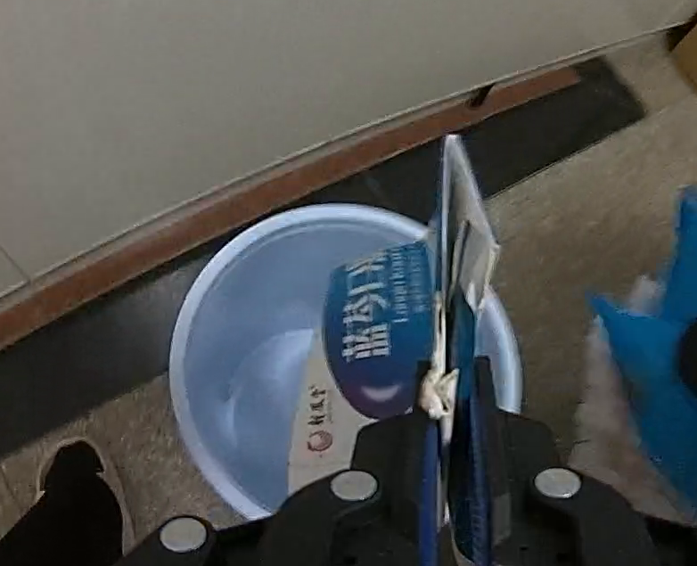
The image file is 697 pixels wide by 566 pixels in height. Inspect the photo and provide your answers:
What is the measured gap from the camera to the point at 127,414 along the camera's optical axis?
58.0 centimetres

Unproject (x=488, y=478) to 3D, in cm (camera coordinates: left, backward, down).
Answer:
(-2.1, -7.9, 3.0)

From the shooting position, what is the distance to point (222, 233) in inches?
26.32

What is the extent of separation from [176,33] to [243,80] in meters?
0.106

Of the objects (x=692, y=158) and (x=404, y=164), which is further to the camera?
(x=692, y=158)

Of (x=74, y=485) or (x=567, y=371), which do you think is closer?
(x=74, y=485)

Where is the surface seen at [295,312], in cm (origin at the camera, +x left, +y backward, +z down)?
(5.5, -56.1, 3.0)

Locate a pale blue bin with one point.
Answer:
(207, 348)

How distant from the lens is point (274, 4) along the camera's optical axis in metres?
0.374

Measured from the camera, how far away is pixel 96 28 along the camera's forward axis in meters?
0.299

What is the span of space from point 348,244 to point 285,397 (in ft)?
0.709

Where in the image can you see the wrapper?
[675, 356]

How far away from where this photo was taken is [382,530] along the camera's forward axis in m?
0.075

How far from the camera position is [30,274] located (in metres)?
0.517

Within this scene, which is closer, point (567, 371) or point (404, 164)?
point (567, 371)

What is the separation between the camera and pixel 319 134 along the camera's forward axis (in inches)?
24.45

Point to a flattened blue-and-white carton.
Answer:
(381, 330)

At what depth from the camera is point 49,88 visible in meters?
0.320

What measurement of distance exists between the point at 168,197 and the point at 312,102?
18.2cm

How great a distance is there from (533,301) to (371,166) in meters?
0.291
